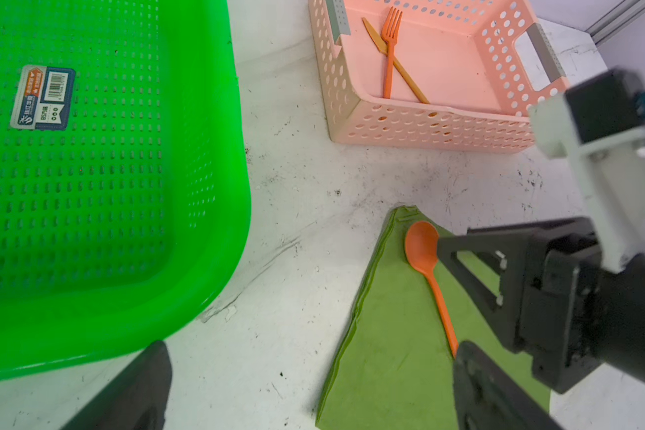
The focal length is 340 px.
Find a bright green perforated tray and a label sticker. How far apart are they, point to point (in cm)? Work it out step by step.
Bright green perforated tray: at (38, 250), depth ≈ 22.2 cm
Label sticker: at (44, 87), depth ≈ 26.4 cm
Offset across the image ≈ 11.5 cm
Depth offset = 26.4 - 22.2 = 4.2 cm
Distance = √(offset across the image² + depth offset²) = √(11.5² + 4.2²) = 12.2 cm
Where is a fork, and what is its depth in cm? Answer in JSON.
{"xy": [391, 23], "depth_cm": 43.9}
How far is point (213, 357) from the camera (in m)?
0.234
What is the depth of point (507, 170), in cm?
42.2
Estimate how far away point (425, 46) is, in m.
0.458
